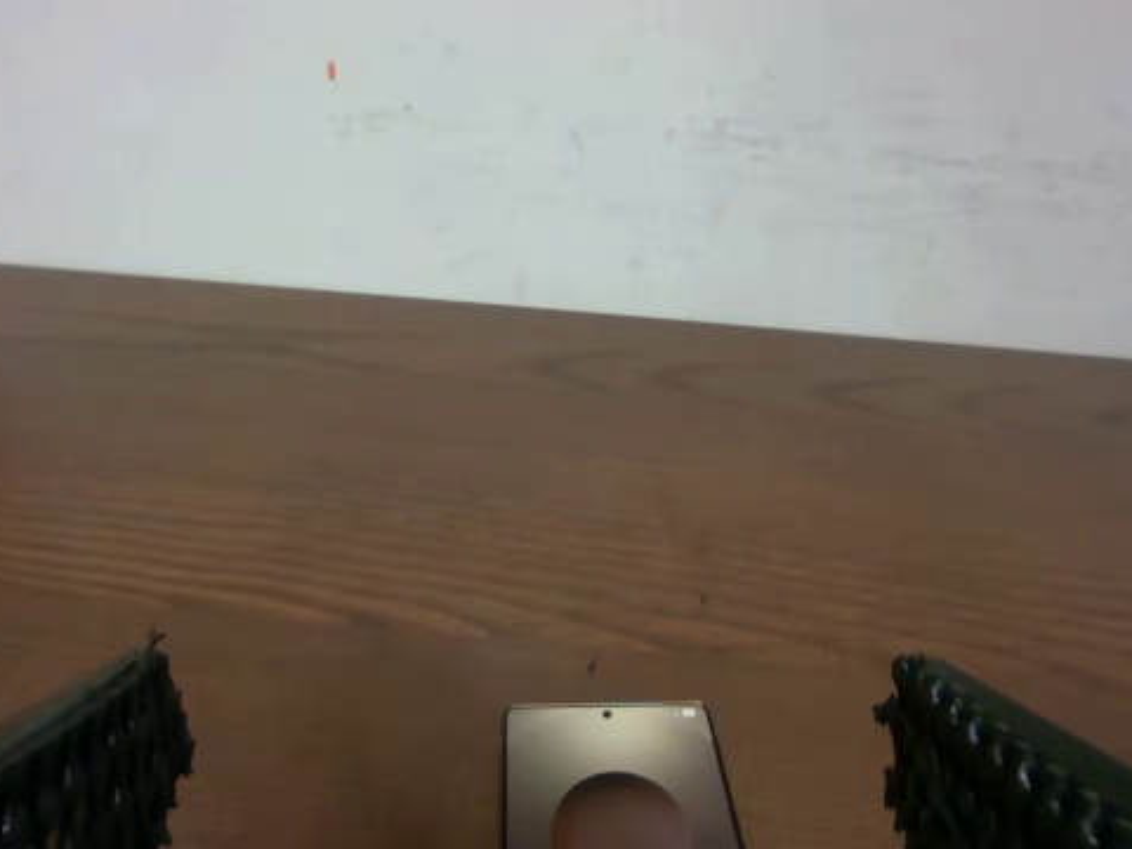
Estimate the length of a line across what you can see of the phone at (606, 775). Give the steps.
True span: about 7.6 cm
Opposite edges: (505, 775), (722, 775)
Span in pixels = 722 - 505 = 217 px
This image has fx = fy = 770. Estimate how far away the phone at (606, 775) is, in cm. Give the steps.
Depth = focal length * true span / span in pixels = 770 * 7.6 / 217 = 27.0 cm
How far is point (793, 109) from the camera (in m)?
0.527
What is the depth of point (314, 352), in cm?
51.8
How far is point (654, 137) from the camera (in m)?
0.540
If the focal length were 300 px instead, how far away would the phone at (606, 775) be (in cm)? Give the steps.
Depth = focal length * true span / span in pixels = 300 * 7.6 / 217 = 10.5 cm
